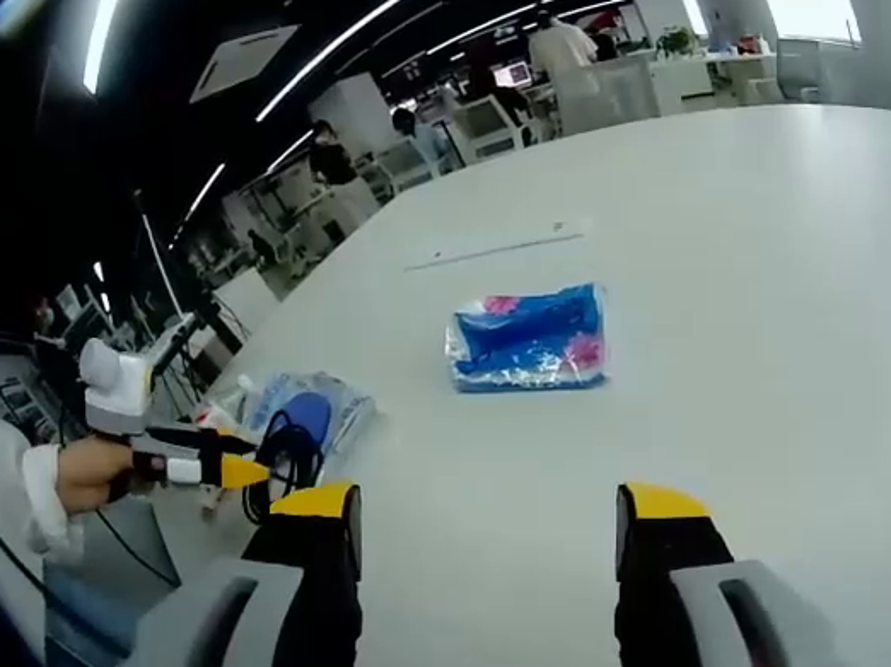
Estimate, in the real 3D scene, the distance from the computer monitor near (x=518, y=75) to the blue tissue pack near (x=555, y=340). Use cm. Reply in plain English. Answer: approx 341.1 cm
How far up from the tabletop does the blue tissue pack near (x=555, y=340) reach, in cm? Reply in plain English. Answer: I'd say 3.8 cm.
